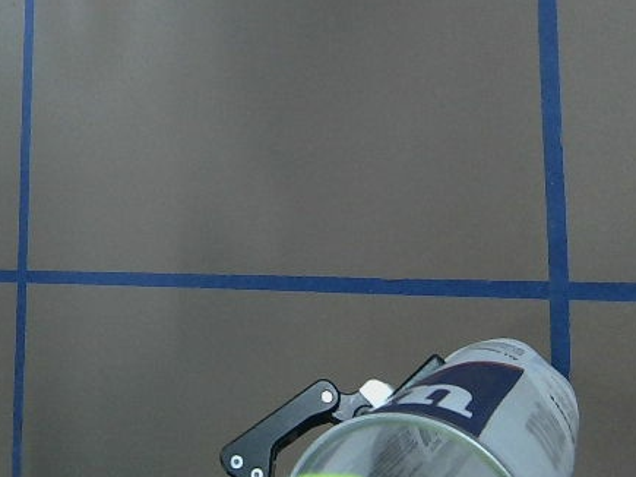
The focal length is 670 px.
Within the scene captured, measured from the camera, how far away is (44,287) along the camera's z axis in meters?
0.523

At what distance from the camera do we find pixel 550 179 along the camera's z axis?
38.8 centimetres

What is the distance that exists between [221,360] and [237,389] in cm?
2.3

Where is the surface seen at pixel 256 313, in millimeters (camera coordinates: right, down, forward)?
(-41, 51, 454)

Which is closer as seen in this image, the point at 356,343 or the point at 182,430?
the point at 356,343

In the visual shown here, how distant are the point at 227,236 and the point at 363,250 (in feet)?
0.322

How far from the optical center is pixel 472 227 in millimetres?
403

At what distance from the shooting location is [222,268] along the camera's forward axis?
1.522ft

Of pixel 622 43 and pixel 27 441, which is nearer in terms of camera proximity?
pixel 622 43

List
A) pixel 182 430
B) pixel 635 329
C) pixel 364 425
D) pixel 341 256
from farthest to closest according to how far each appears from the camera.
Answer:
pixel 182 430 → pixel 341 256 → pixel 635 329 → pixel 364 425

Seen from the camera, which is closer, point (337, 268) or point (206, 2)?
point (337, 268)

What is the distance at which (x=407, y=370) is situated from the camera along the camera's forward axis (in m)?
0.415

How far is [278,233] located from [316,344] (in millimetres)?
77

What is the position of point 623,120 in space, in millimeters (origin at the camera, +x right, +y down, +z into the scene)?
(164, -64, 375)

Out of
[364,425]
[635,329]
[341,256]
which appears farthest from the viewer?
[341,256]

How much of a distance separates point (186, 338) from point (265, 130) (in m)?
0.156

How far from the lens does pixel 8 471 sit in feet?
1.745

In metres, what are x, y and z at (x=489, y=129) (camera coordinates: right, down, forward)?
(0.100, -0.064, 0.400)

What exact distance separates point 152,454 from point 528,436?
0.340 meters

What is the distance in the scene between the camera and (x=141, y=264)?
0.490 m

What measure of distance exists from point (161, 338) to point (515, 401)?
313 millimetres

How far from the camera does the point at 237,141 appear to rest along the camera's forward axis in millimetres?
462

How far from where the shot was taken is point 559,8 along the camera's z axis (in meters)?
0.387
